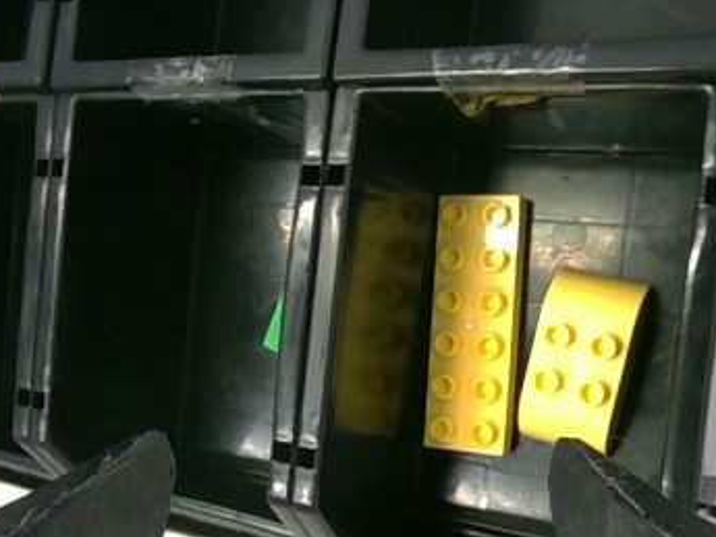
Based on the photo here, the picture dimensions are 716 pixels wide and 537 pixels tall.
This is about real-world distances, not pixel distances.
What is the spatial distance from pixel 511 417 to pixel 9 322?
0.270 m

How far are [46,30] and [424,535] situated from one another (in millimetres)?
232

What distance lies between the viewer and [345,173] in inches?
10.04

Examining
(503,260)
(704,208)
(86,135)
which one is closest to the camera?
(704,208)

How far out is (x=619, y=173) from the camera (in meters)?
0.290

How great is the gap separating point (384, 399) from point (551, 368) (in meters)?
0.059

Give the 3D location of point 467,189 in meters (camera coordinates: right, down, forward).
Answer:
(0.042, -0.030, 0.315)

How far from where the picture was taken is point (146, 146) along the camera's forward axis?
1.124 feet

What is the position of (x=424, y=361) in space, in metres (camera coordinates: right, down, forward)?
(0.026, 0.036, 0.314)

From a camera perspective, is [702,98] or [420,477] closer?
[702,98]

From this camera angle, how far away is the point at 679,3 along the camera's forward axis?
0.931 feet

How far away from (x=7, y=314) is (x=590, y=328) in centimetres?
30.1

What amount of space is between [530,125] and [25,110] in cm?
20.0

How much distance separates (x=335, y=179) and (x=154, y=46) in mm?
130

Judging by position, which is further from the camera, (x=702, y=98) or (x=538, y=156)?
(x=538, y=156)

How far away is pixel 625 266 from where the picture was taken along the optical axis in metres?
0.286

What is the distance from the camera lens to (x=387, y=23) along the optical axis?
26.0 centimetres

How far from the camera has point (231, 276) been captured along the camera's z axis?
366 mm

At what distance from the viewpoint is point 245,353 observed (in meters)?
0.359

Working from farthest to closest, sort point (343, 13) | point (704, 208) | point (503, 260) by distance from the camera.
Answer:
point (503, 260) → point (343, 13) → point (704, 208)

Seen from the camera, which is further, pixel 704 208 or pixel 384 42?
pixel 384 42

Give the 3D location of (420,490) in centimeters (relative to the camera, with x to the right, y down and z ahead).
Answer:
(2.5, 8.7, 31.3)

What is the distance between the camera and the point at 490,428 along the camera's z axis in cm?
29.1
